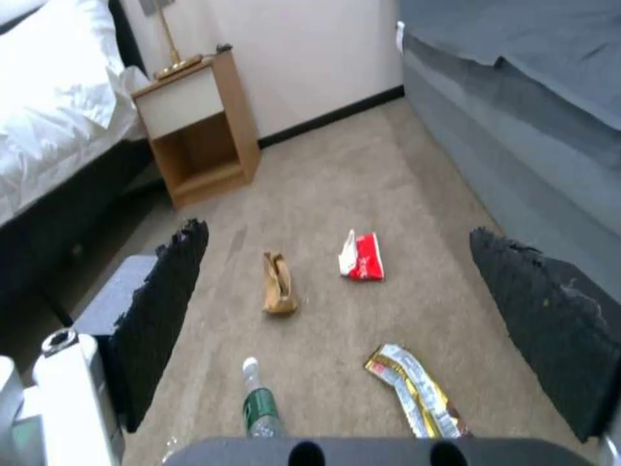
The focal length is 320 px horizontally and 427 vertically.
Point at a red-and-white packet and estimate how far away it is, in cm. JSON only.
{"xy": [361, 264], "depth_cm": 78.7}
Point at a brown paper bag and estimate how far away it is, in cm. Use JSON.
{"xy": [279, 293], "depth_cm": 74.0}
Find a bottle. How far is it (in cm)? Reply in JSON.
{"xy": [262, 418], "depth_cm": 51.5}
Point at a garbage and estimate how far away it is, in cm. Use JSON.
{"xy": [434, 418], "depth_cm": 47.8}
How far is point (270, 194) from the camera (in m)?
1.33
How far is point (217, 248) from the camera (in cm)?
113.5
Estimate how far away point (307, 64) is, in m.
1.67
